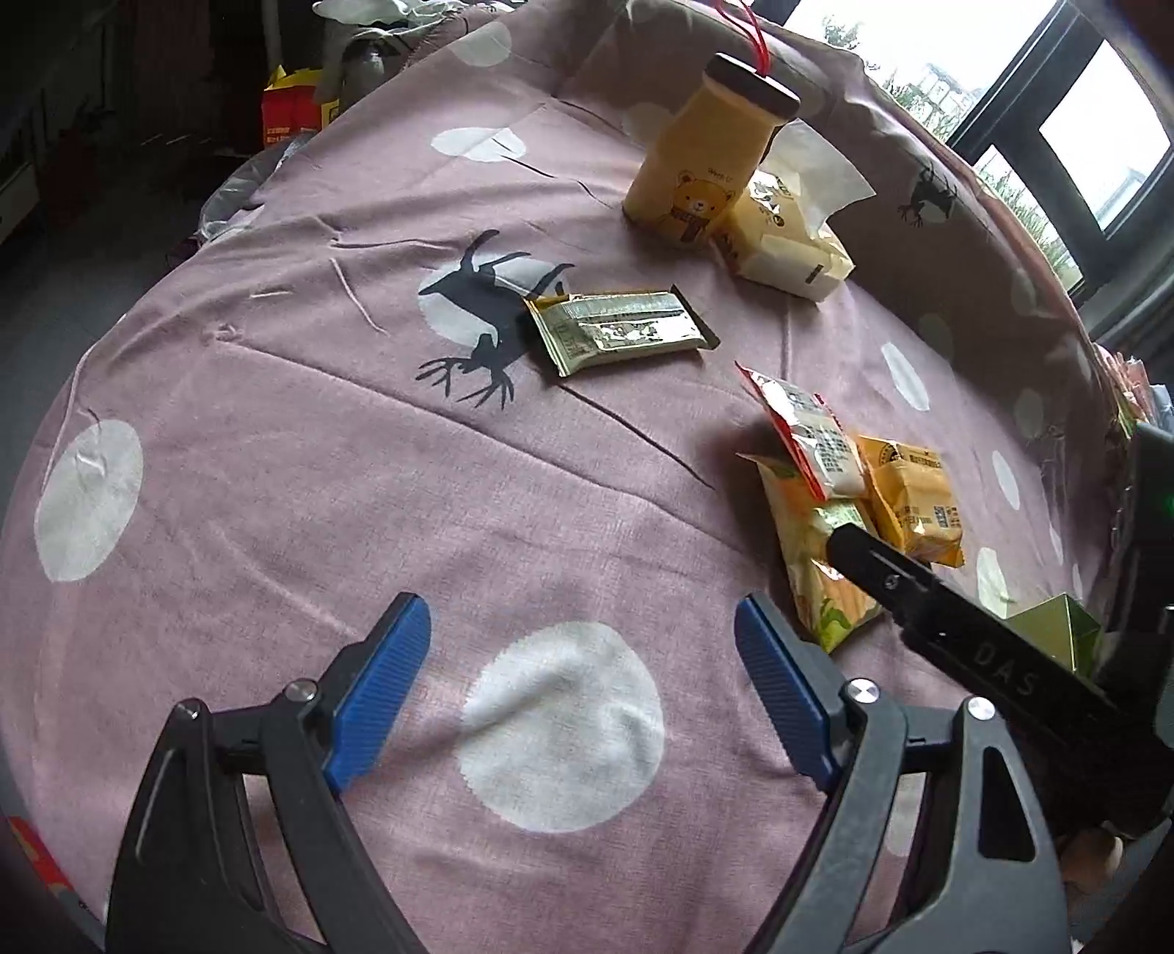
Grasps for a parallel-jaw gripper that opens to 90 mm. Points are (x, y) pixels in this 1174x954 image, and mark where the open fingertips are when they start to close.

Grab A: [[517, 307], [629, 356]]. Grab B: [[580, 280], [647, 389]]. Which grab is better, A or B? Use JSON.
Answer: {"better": "B", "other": "finger_hits_object"}

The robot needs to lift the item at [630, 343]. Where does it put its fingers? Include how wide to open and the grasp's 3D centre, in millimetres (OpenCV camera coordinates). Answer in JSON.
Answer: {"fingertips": [[598, 287], [654, 376]], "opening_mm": 58, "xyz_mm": [17, -72, 205]}

